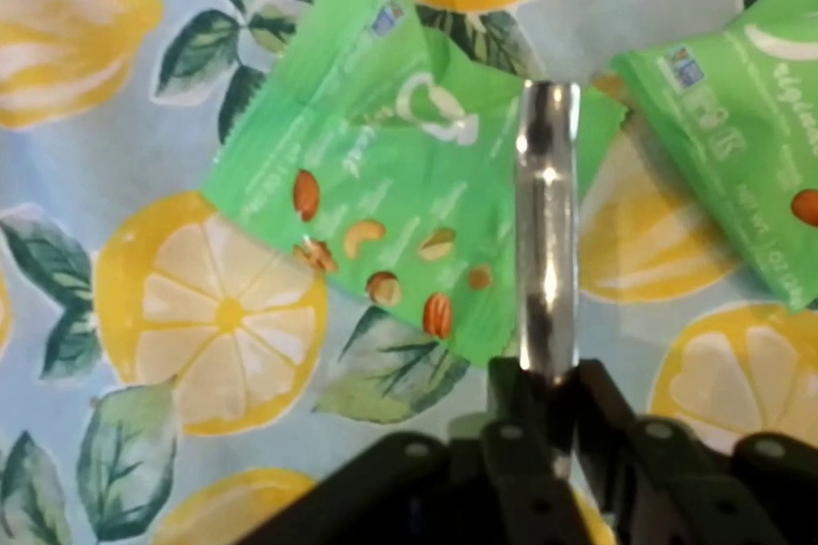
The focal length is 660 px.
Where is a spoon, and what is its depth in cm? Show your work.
Location: (546, 232)
Edges: (545, 391), (547, 81)
Apparent span = √((547 − 545)² + (391 − 81)²) = 310 px
Actual span ≈ 7.3 cm
Depth = focal length × actual span ÷ apparent span = 660 × 7.3 ÷ 310 = 15.5 cm
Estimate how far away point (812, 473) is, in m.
0.112
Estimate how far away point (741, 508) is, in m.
0.097
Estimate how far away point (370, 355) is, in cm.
21.1
